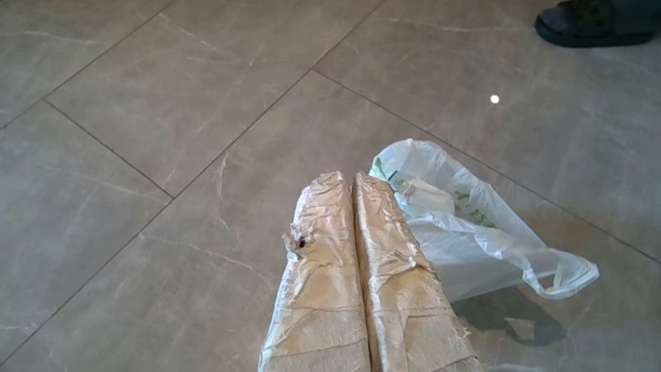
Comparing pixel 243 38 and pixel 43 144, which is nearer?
pixel 43 144

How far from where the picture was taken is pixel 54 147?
889mm

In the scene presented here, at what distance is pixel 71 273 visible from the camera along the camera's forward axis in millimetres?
746

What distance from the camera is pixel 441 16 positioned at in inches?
43.85

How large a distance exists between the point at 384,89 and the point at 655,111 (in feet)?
1.854

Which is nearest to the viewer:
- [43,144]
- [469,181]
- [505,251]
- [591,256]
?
[505,251]

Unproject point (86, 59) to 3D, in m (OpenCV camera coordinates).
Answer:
(-0.562, -0.290, 1.020)

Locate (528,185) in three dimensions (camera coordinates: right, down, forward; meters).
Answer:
(0.372, 0.000, 0.866)

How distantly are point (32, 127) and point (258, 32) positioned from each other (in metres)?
0.536

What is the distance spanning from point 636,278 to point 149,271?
32.88 inches

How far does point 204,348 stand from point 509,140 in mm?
697

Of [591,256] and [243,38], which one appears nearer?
[591,256]

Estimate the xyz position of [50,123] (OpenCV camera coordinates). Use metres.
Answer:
(-0.591, -0.131, 0.920)

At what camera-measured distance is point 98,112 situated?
938mm

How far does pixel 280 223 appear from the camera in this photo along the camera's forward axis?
0.803 metres

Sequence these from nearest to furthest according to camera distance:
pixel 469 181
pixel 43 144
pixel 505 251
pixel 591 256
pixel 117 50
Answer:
1. pixel 505 251
2. pixel 469 181
3. pixel 591 256
4. pixel 43 144
5. pixel 117 50

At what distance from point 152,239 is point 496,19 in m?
0.925

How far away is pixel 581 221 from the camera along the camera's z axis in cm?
82.9

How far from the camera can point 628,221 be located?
832 millimetres

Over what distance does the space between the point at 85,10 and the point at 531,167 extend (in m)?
1.101

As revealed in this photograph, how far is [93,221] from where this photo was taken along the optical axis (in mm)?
802

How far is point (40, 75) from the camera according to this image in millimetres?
995

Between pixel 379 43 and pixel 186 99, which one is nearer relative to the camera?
pixel 186 99
